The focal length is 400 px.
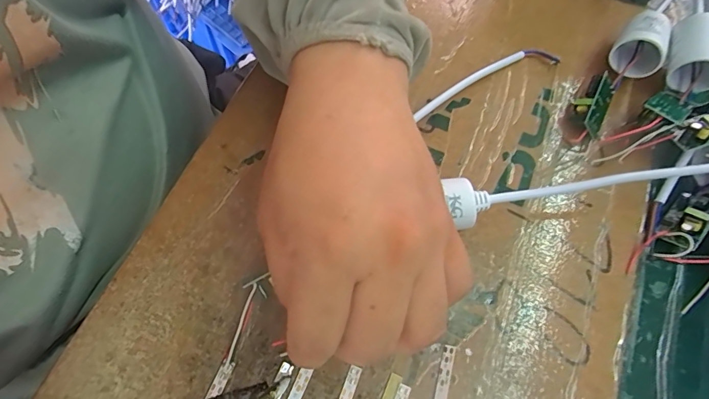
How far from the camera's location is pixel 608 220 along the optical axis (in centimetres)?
23.7

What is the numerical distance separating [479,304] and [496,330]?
15 mm

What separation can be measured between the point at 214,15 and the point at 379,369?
2.232ft

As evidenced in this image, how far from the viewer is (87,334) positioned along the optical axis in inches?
8.15

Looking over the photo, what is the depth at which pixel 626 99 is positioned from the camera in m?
0.270

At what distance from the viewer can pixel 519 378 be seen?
0.663 ft

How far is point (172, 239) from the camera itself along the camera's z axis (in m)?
0.229

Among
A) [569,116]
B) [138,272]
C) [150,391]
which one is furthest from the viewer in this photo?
[569,116]

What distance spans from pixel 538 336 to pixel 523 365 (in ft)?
0.055

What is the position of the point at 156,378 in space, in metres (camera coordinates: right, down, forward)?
(-0.099, 0.089, 0.201)

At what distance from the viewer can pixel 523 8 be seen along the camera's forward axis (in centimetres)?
29.9

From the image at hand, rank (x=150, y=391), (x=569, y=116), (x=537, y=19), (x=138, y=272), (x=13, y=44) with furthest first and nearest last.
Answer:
1. (x=537, y=19)
2. (x=569, y=116)
3. (x=138, y=272)
4. (x=150, y=391)
5. (x=13, y=44)

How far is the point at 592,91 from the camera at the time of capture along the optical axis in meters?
0.252

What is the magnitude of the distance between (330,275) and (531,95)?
0.201 meters

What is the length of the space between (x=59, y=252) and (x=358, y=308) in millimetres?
172

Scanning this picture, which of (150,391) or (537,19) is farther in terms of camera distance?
(537,19)

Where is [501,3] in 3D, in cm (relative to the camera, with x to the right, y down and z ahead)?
(11.0, -14.7, 30.3)

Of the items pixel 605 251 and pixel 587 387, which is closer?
pixel 587 387

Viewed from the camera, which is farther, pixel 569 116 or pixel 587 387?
pixel 569 116

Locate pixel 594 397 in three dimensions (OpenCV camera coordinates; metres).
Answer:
(0.118, 0.097, 0.199)

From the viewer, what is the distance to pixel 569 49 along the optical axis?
28.7 cm

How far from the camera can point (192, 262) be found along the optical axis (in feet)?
0.734

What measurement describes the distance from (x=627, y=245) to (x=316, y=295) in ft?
0.618
